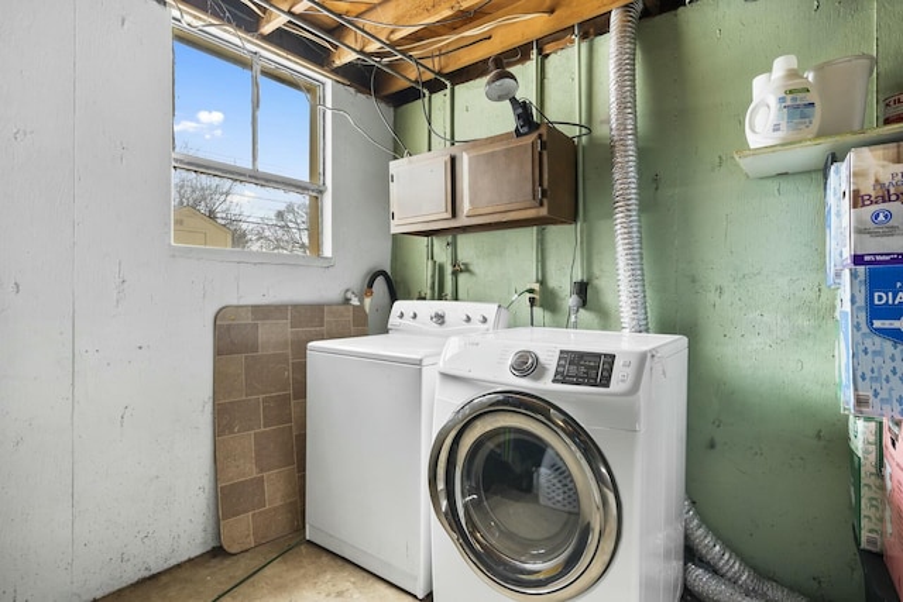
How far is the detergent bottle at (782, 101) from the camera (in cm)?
139.6
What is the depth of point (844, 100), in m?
1.37
